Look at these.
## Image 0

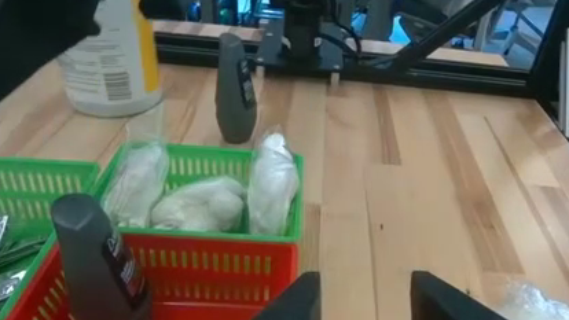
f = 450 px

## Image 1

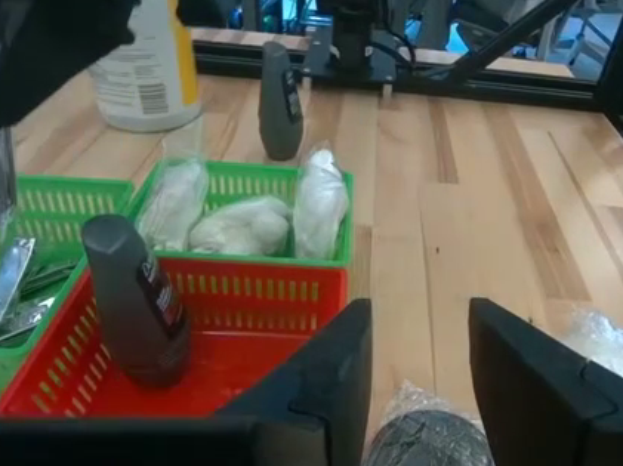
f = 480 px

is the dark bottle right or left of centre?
Left

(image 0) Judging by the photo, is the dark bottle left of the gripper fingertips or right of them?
Left

